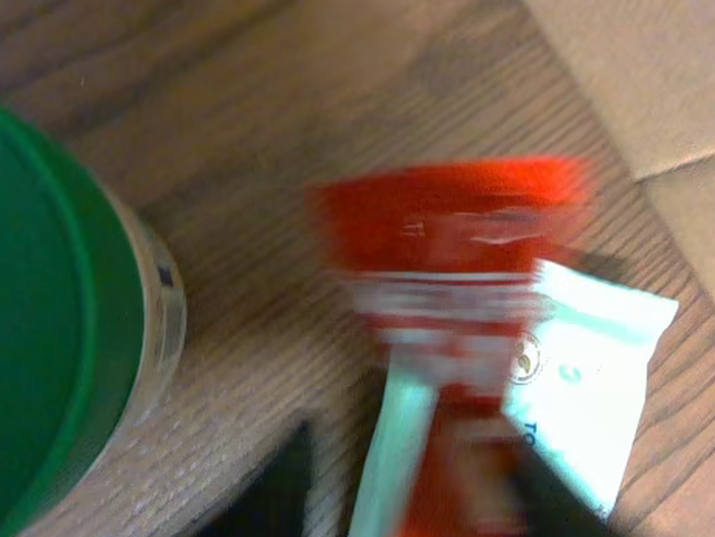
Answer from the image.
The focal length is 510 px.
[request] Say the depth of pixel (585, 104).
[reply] Depth: 17.0 centimetres.
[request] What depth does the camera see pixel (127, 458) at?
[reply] 13.3 centimetres, roughly.
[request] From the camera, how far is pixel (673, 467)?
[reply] Around 16.6 centimetres.
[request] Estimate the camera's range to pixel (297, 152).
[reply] Roughly 14.7 centimetres from the viewpoint.
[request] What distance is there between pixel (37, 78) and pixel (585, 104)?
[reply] My estimate is 16.6 centimetres.
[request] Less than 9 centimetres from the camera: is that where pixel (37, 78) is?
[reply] nope
